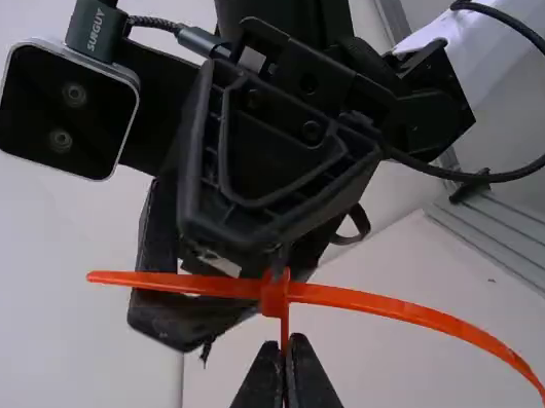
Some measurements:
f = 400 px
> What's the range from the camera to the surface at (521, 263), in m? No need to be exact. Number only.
0.65
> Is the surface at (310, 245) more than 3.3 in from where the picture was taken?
yes
